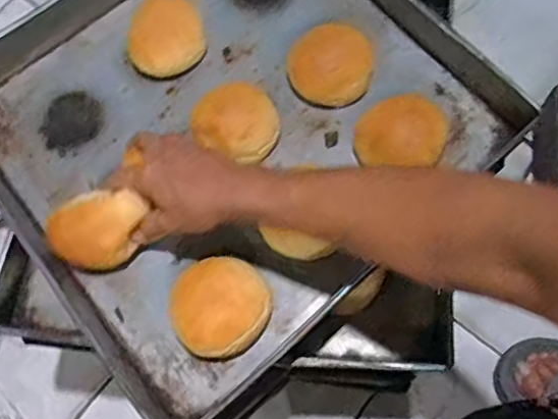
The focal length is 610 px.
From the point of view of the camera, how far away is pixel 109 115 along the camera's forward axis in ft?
2.237

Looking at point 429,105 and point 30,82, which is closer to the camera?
point 429,105

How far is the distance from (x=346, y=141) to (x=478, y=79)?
15.2cm

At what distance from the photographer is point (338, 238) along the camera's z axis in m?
0.444

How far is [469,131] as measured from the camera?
2.033ft

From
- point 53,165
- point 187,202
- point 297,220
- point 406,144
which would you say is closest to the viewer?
point 297,220

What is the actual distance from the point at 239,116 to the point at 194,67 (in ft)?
0.356

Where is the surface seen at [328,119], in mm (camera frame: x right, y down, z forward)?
(53, -96, 644)

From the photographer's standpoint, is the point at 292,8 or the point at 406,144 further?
the point at 292,8

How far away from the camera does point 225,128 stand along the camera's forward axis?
61.4cm

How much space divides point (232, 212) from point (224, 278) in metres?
0.098

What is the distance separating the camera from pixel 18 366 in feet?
2.943

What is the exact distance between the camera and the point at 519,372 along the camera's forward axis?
80.5 centimetres

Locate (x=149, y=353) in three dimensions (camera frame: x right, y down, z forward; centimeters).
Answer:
(-12.0, 13.2, 59.3)

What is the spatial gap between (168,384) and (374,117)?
320 millimetres

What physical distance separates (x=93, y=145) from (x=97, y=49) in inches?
4.66

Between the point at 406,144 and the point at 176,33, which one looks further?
the point at 176,33

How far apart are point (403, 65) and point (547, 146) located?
301mm

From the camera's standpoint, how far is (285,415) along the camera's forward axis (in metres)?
0.849

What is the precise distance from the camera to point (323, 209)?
1.454ft

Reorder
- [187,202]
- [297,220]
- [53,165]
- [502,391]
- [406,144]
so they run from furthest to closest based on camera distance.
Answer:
[502,391] > [53,165] > [406,144] > [187,202] > [297,220]

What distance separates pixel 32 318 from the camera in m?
0.674

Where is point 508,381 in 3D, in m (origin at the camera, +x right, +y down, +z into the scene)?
(0.307, 0.228, 0.819)
